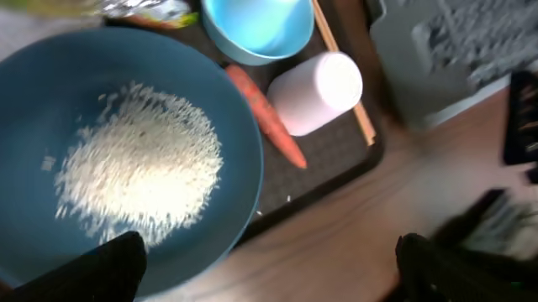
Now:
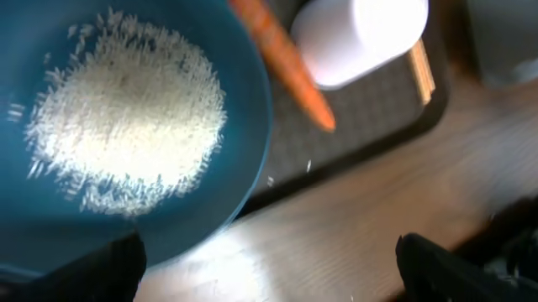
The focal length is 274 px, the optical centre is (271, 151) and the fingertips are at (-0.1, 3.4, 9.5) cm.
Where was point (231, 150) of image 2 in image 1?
[229, 188]
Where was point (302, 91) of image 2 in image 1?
[280, 138]
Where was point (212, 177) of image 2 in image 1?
[213, 212]
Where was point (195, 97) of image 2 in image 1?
[197, 148]
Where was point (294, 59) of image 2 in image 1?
[273, 114]
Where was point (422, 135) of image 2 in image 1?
[370, 170]
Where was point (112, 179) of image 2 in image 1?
[127, 218]
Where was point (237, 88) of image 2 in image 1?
[232, 138]
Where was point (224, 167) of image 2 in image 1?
[223, 202]
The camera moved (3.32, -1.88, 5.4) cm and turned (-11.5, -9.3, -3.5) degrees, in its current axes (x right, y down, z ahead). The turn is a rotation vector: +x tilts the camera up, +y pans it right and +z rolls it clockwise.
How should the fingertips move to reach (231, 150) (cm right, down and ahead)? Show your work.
Match in image 1: (229, 188)
Lens distortion: small
Corrected for the turn = (229, 188) rotated by (11.5, 9.3, 3.5) degrees = (274, 131)
Parallax in x = 274 − 231 = 43 px
Pixels from centre = 274 − 271 = 3 px
Depth = (focal length × move right − pixels from centre × move ahead) / parallax = (274 × 3.32 − 3 × 5.4) / 43 = (909.68 − 16.2) / 43 = 893.48 / 43 = 20.8 cm
Right of the camera = (x − centre x) × depth / focal length = (231 − 271) × 20.8 / 274 = -3.0 cm
Down from the camera = (y − centre y) × depth / focal length = (150 − 151) × 20.8 / 274 = -0.1 cm
From the fingertips = (right, down, depth) − fingertips = (-3.0, -0.1, 20.8) − (-0.1, 3.4, 9.5) = (-2.9, -3.5, 11.3) cm
Between the fingers? no
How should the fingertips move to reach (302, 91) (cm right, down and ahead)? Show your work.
Match in image 1: (280, 138)
Lens distortion: small
Corrected for the turn = (280, 138) rotated by (11.5, 9.3, 3.5) degrees = (329, 83)
Parallax in x = 329 − 302 = 27 px
Pixels from centre = 329 − 271 = 58 px
Depth = (focal length × move right − pixels from centre × move ahead) / parallax = (274 × 3.32 − 58 × 5.4) / 27 = (909.68 − 313.2) / 27 = 596.48 / 27 = 22.1 cm
Right of the camera = (x − centre x) × depth / focal length = (302 − 271) × 22.1 / 274 = 2.5 cm
Down from the camera = (y − centre y) × depth / focal length = (91 − 151) × 22.1 / 274 = -4.8 cm
From the fingertips = (right, down, depth) − fingertips = (2.5, -4.8, 22.1) − (-0.1, 3.4, 9.5) = (2.6, -8.2, 12.6) cm
Between the fingers? no
